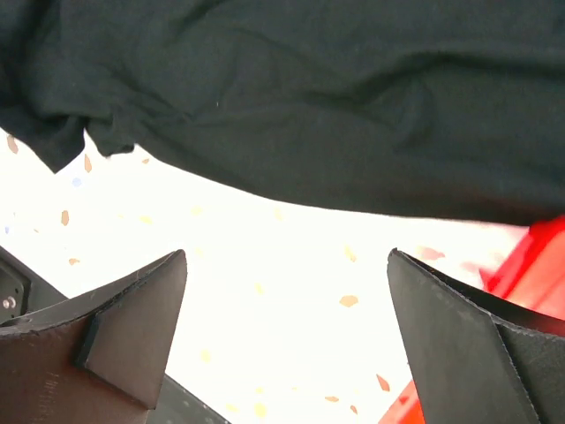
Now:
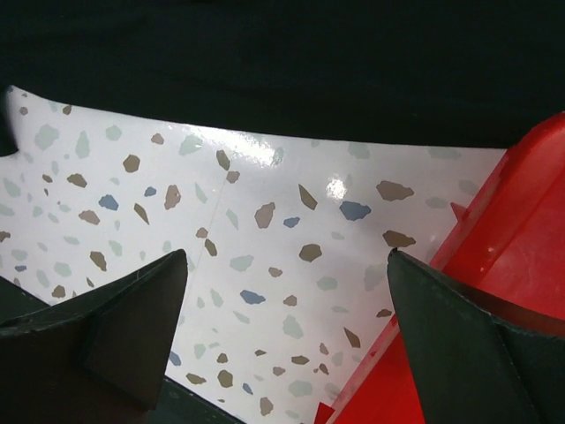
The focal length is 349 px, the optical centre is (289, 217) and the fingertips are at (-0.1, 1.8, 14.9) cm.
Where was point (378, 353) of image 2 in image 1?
[411, 397]
